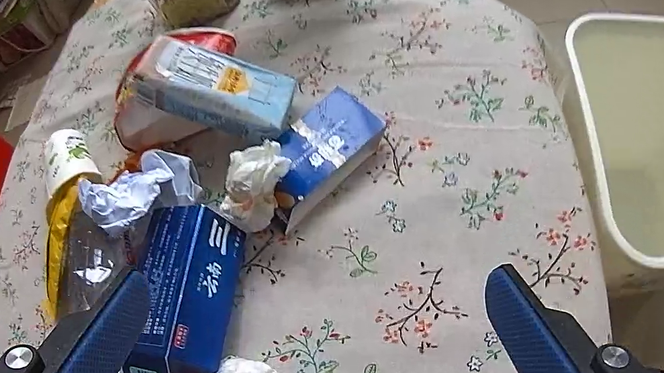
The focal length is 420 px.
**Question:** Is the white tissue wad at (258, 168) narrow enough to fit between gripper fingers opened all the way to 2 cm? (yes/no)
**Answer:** no

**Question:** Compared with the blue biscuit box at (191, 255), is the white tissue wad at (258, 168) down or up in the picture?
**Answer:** up

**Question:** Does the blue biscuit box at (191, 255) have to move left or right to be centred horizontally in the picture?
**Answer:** right

